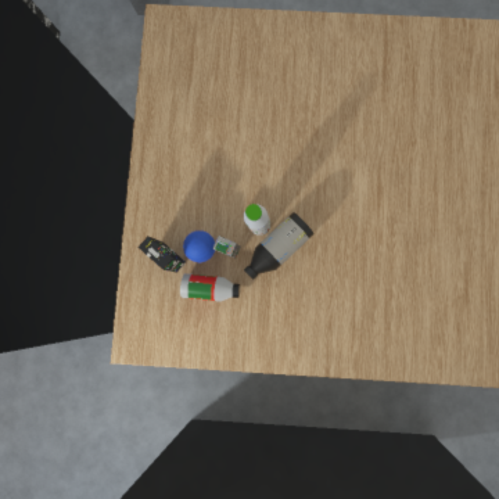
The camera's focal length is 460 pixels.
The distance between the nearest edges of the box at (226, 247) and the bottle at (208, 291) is 2 inches.
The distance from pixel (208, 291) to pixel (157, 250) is 5 inches.
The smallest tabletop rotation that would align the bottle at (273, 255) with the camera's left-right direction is 43 deg.
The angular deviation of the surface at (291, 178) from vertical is 90 deg.
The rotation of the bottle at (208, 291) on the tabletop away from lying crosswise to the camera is 6 deg.
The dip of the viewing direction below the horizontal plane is 81 deg.
